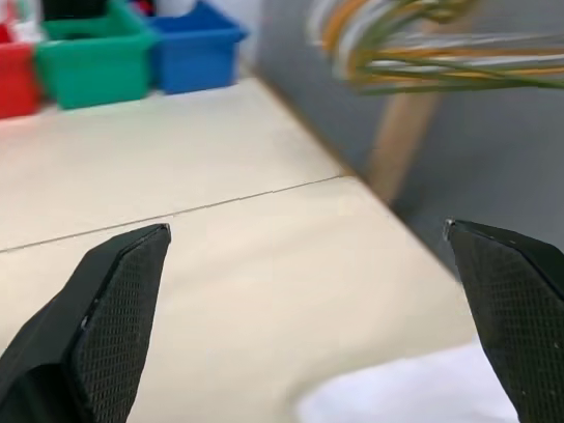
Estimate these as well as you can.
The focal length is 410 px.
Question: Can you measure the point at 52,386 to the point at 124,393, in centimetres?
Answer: About 1.8 cm, straight-line.

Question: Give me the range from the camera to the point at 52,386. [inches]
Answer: Estimated at 2.2 in.

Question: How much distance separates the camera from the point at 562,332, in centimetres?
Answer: 6.6 cm or so.

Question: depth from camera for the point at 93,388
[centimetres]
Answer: It's roughly 6.2 cm from the lens.

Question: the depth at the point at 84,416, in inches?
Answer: Estimated at 2.4 in.

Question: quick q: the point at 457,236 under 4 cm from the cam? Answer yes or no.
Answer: no

